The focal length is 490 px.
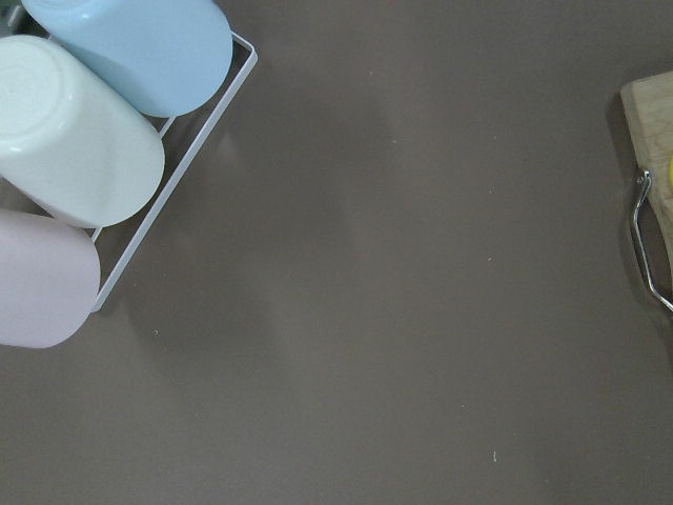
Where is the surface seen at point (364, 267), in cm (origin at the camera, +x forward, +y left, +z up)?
(35.8, -2.0, -0.9)

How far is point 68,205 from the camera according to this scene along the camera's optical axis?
248 millimetres

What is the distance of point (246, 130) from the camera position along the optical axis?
14.10 inches

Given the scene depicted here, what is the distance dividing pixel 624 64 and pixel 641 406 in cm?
24.9

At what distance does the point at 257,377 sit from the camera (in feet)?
1.19

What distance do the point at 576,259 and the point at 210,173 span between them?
0.899 feet

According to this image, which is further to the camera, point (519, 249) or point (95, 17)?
point (519, 249)

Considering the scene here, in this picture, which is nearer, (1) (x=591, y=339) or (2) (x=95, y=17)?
(2) (x=95, y=17)

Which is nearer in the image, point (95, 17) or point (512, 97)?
point (95, 17)

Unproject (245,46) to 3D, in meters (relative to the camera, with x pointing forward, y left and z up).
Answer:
(0.350, 0.065, 0.149)

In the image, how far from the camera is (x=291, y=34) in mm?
356

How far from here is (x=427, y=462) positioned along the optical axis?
0.36 meters

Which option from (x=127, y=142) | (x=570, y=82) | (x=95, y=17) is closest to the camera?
(x=95, y=17)

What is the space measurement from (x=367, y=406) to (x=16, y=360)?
0.869 ft

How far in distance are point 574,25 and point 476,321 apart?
225mm

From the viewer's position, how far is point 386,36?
1.162 feet

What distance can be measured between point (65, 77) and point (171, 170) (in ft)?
0.50

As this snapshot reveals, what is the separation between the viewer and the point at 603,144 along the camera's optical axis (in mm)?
353

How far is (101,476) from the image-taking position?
36.6cm

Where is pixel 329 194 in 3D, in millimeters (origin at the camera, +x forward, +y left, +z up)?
(358, 5, 45)

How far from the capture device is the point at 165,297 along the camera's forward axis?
1.187ft

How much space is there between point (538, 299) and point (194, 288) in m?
0.25

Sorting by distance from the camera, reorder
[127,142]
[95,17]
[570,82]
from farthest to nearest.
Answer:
[570,82] → [127,142] → [95,17]
